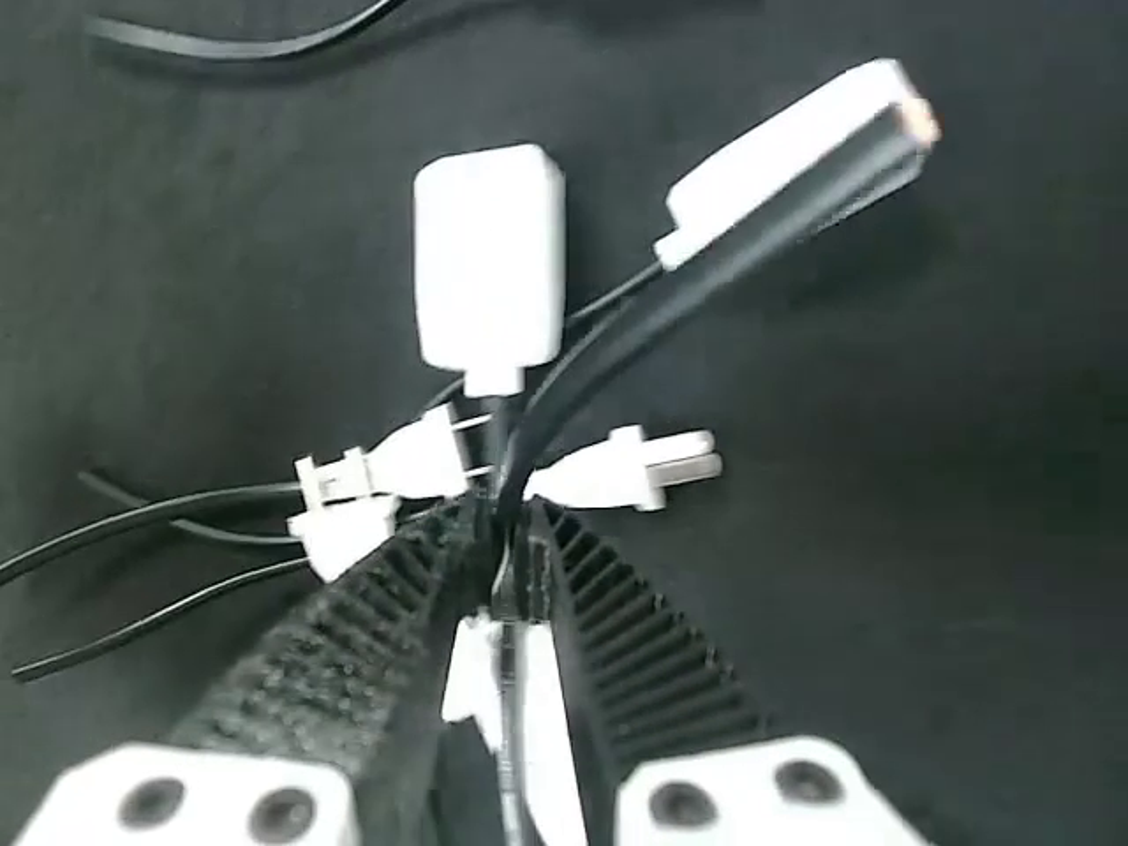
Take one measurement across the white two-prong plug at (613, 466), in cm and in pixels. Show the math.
Real size ~ 4.1 cm
Edge pixels: (552, 464), (719, 472)
Size in pixels = sqrt((719 - 552)**2 + (472 - 464)**2) = 167 px
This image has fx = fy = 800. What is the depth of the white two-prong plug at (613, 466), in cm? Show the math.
Distance from the camera = focal length * real size / size in pixels = 800 * 4.1 / 167 = 19.6 cm
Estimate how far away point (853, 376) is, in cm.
19.1
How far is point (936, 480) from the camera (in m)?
0.19
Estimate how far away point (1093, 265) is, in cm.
18.2
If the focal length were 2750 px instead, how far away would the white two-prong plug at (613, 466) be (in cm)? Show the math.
Distance from the camera = focal length * real size / size in pixels = 2750 * 4.1 / 167 = 67.5 cm
